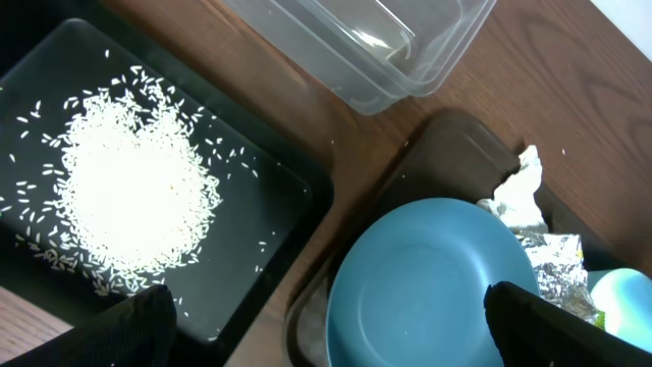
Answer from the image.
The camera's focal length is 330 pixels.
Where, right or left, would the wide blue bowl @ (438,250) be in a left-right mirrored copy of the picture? left
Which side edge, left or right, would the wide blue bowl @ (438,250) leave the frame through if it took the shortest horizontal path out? right
